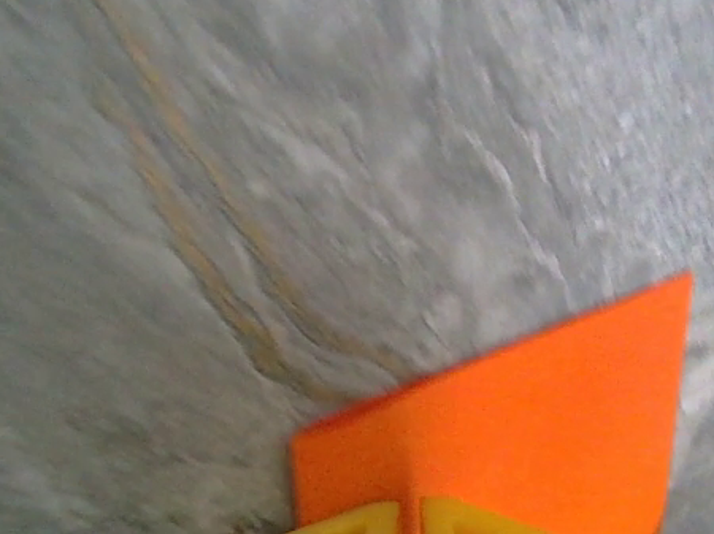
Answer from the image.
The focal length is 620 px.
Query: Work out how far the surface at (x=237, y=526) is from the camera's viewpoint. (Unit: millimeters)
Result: Approximately 76 millimeters.
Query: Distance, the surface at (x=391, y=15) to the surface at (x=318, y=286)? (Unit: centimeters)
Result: 3.3 centimeters
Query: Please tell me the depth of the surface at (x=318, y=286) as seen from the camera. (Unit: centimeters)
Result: Somewhere near 7.5 centimeters.
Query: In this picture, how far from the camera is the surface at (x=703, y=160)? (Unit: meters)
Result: 0.123 meters.
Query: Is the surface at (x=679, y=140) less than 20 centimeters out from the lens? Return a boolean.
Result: true
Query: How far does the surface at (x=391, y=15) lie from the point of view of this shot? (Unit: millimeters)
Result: 73 millimeters or so.
